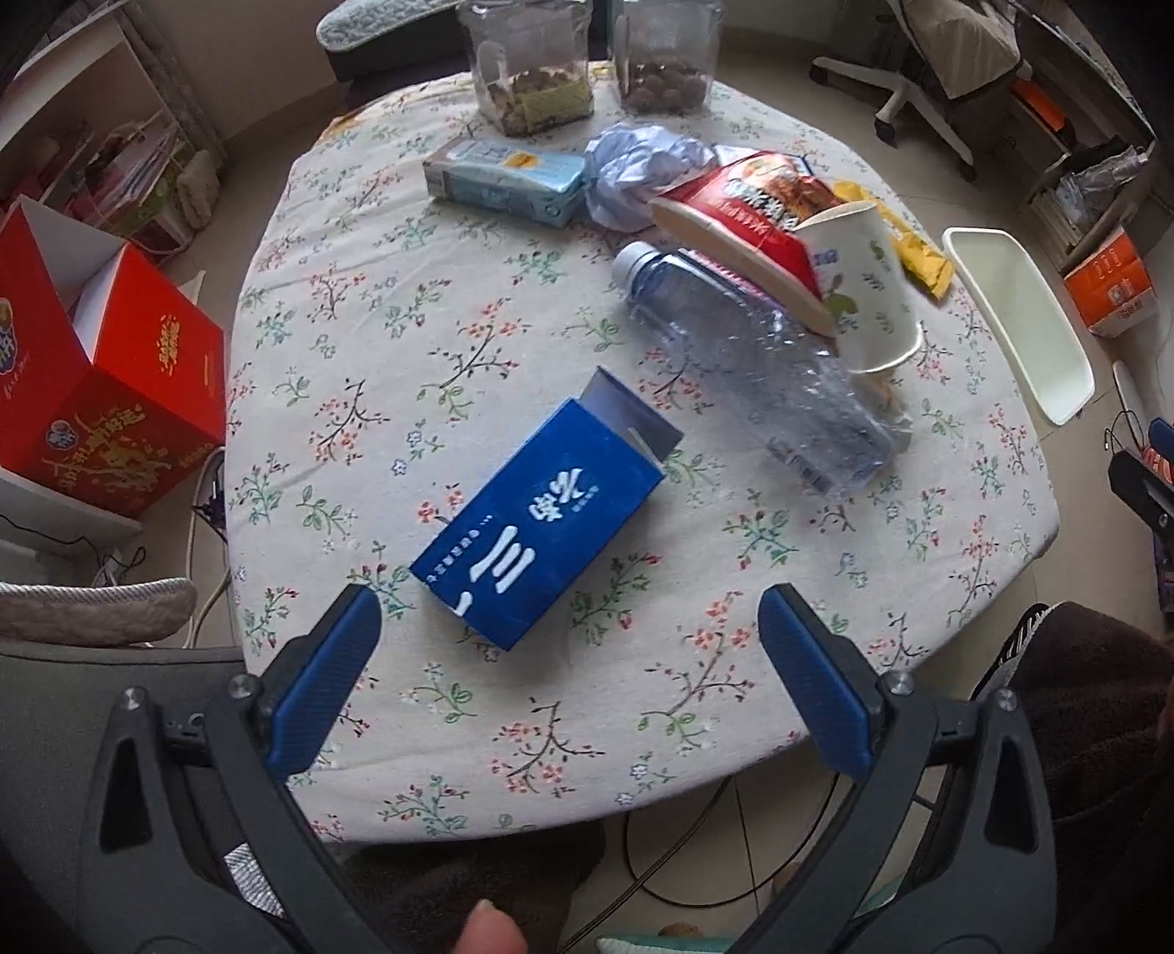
[request] Suppose a fan blew on the paper cup from the side that faces away from the centre of the picture. Which way would it get pushed, left or right?
A. right
B. left
[reply] B. left
[request] Pulling the paper cup to centre it in the picture: is the leading edge its right or left side?
A. left
B. right
[reply] A. left
